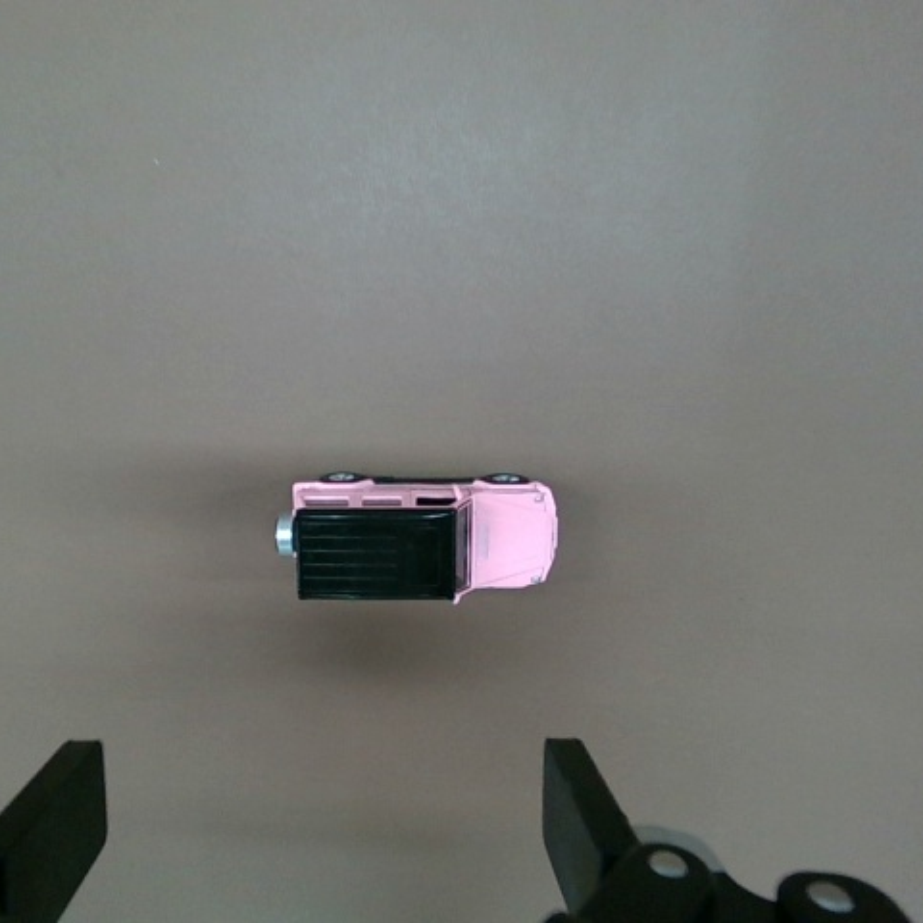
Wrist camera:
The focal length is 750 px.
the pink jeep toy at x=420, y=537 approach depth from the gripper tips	16.8 centimetres.
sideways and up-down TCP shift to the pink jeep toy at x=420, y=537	Right 3.1 centimetres and up 1.8 centimetres.
